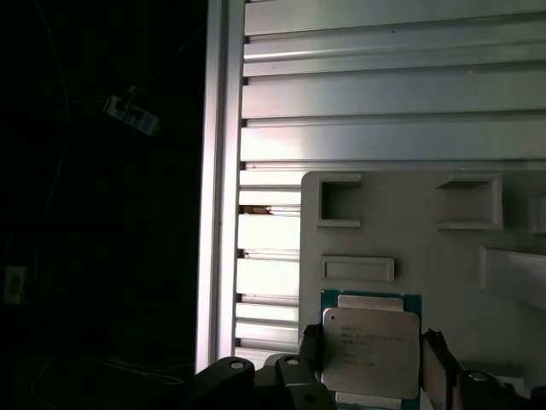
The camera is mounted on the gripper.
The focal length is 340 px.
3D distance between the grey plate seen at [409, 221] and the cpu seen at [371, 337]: 143 millimeters.
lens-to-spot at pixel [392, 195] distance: 270 millimeters.
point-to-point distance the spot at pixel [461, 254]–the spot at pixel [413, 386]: 152 millimeters.
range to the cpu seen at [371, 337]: 147 millimeters.
